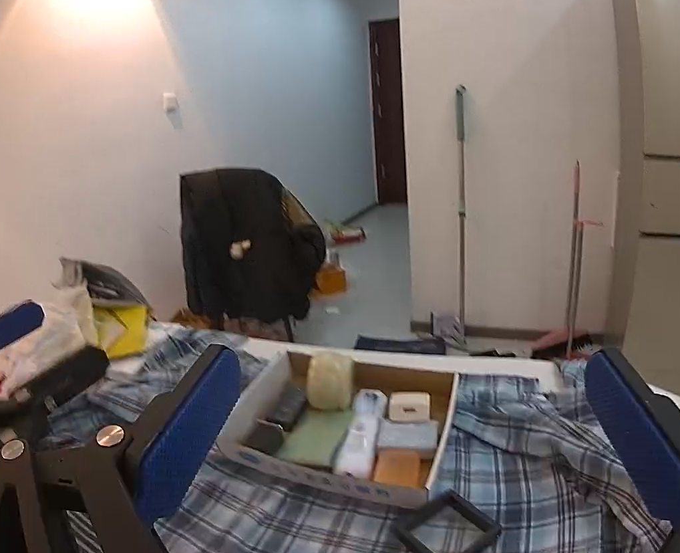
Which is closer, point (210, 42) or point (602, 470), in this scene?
point (602, 470)

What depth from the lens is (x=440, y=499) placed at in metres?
0.334

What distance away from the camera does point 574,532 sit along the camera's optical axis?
0.899 ft

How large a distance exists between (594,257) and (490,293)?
1.677ft

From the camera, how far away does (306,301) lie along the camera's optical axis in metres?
1.875

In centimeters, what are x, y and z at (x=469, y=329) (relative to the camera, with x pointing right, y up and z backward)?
(62.7, -26.9, -194.5)

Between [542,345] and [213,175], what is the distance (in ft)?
5.099

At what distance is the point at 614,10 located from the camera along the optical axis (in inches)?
42.81

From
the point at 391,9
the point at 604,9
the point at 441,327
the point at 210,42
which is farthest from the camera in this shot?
the point at 391,9

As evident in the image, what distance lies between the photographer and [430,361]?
59.0cm

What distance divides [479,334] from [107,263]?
187.1 cm

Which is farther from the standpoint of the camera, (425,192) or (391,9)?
(391,9)

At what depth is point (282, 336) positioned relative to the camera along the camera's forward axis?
208.2 cm

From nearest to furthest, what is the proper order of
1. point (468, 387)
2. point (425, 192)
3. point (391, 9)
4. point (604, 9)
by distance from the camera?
point (468, 387), point (604, 9), point (425, 192), point (391, 9)

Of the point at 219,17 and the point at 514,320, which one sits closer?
the point at 514,320

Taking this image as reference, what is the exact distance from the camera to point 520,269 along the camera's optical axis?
1.709 meters

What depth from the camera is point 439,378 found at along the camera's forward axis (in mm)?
488

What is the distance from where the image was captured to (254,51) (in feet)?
8.386

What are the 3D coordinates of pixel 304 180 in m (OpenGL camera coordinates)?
(-0.304, 0.795, -3.372)

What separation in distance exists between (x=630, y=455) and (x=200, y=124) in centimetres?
254.8

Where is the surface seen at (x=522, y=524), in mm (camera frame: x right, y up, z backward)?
(154, -236, -303)

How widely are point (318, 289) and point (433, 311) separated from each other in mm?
866

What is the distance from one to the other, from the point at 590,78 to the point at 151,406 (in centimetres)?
177.5
